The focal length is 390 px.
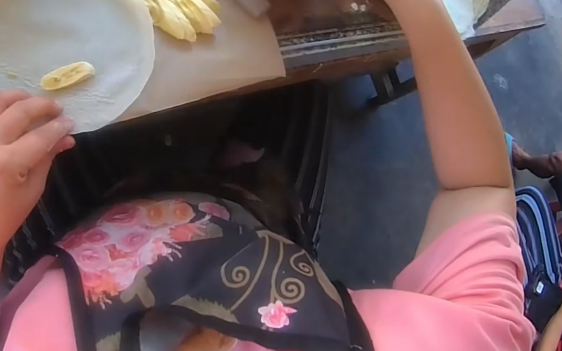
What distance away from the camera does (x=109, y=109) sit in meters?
0.303

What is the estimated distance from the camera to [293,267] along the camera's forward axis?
0.288 metres

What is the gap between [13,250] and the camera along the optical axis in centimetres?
43.7

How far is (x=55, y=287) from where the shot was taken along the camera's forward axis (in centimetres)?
25.4

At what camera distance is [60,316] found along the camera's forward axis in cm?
23.1

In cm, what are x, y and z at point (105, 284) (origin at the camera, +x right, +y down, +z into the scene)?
(-12.5, 8.6, 26.5)

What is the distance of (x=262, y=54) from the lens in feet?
1.226

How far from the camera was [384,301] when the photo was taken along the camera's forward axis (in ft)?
0.915

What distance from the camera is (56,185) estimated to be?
45.3cm

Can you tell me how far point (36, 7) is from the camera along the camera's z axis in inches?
11.15

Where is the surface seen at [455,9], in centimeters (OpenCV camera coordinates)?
(23.5, -19.4, 43.4)

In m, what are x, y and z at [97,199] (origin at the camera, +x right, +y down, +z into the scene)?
(-0.238, 0.036, 0.477)
